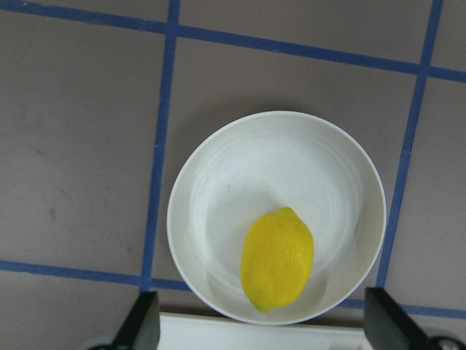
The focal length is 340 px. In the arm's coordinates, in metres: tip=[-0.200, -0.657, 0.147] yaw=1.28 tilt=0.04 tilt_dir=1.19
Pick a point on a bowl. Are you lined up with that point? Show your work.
Bowl: at (271, 160)
Going straight down, the gripper lands at: (239, 215)
Offset right in the image ≈ 0.030 m
Offset up in the image ≈ 0.052 m
Image right, in the arm's axes = (cos(yaw), sin(yaw)) = (cos(1.28), sin(1.28)) = (0.287, 0.958)
Image up, in the arm's axes = (-sin(yaw), cos(yaw)) = (-0.958, 0.287)
Move = offset right × image right + offset up × image up = 0.030 × (0.287, 0.958) + 0.052 × (-0.958, 0.287) = (-0.041, 0.044) m
New position = tip + move = (-0.200, -0.657) + (-0.041, 0.044) = (-0.241, -0.613) m
Length of the move = √((-0.041)² + 0.044²) = 0.060 m
Lined up (within 0.02 m)? 0.060 ≥ 0.02, so no
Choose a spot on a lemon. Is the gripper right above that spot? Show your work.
Lemon: at (277, 260)
Going straight down, the gripper lands at: (239, 215)
Offset right in the image ≈ 0.028 m
Offset up in the image ≈ -0.026 m
Image right, in the arm's axes = (cos(yaw), sin(yaw)) = (cos(1.28), sin(1.28)) = (0.287, 0.958)
Image up, in the arm's axes = (-sin(yaw), cos(yaw)) = (-0.958, 0.287)
Move = offset right × image right + offset up × image up = 0.028 × (0.287, 0.958) + (-0.026) × (-0.958, 0.287) = (0.033, 0.019) m
New position = tip + move = (-0.200, -0.657) + (0.033, 0.019) = (-0.167, -0.638) m
Length of the move = √(0.033² + 0.019²) = 0.038 m
Lined up (within 0.02 m)? 0.038 ≥ 0.02, so no
